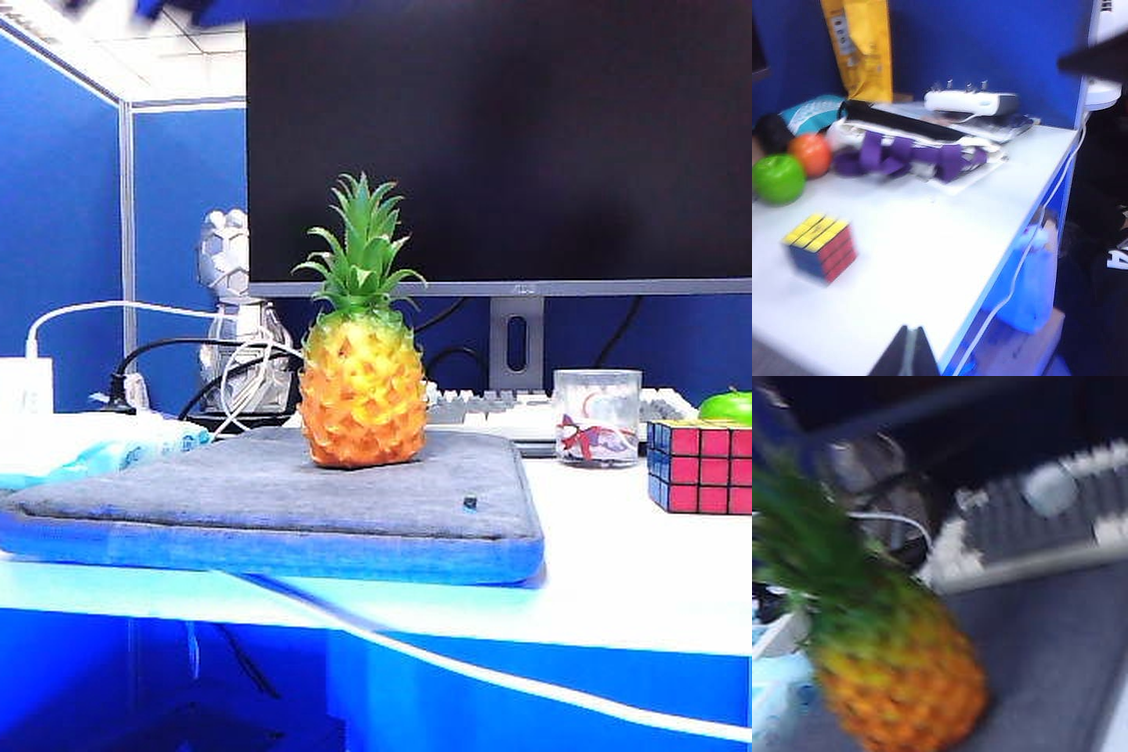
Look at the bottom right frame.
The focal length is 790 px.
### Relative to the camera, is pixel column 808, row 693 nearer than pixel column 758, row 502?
No

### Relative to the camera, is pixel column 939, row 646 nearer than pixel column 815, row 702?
Yes

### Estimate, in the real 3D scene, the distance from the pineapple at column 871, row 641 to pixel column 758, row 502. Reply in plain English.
The direct distance between the pineapple at column 871, row 641 and pixel column 758, row 502 works out to 105 mm.

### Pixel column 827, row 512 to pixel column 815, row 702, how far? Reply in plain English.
Taking depth into account, pixel column 827, row 512 and pixel column 815, row 702 are 243 mm apart.

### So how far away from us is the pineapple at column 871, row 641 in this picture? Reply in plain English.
From the viewpoint of this photo, the pineapple at column 871, row 641 is 495 mm away.

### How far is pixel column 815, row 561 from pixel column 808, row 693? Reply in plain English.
The distance separating pixel column 815, row 561 and pixel column 808, row 693 is roughly 232 mm.

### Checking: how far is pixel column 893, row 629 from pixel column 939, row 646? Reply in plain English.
The straight-line distance between pixel column 893, row 629 and pixel column 939, row 646 is 34 mm.

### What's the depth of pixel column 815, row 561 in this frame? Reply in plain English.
Pixel column 815, row 561 is at a depth of 493 mm.

